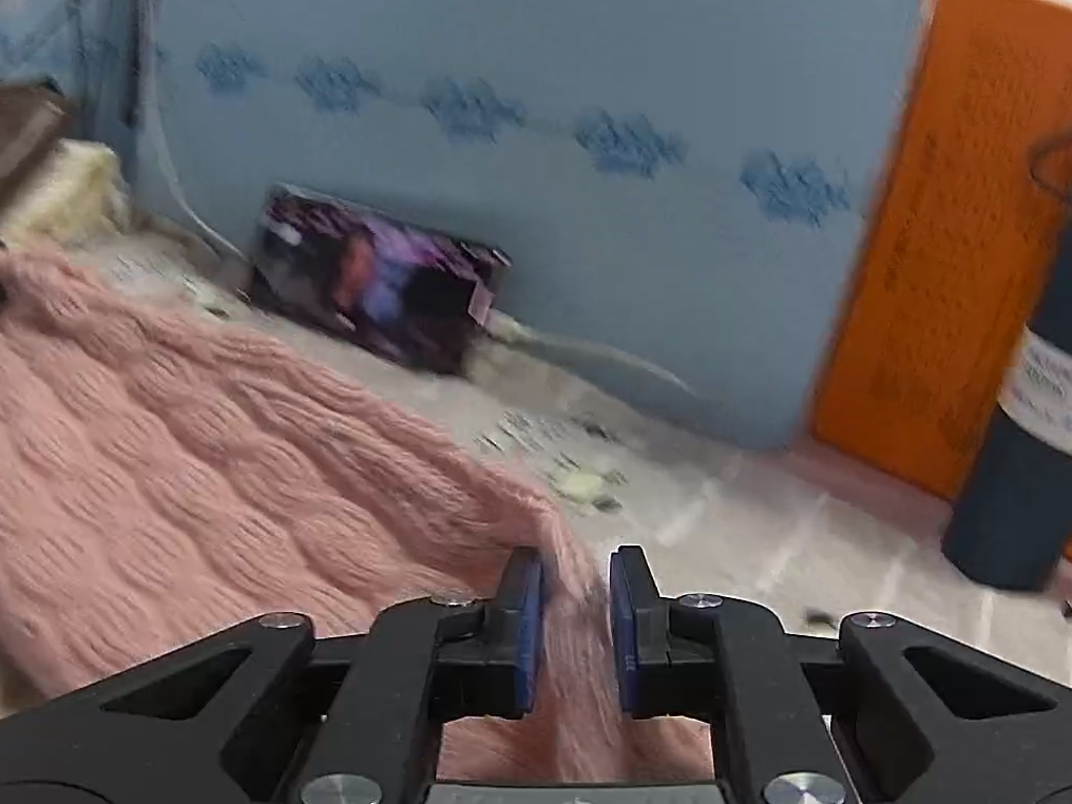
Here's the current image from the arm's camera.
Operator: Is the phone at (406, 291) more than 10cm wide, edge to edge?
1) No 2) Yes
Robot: 1
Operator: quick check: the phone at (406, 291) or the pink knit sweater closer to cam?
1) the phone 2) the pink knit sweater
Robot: 2
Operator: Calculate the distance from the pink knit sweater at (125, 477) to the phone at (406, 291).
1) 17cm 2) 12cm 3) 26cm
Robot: 3
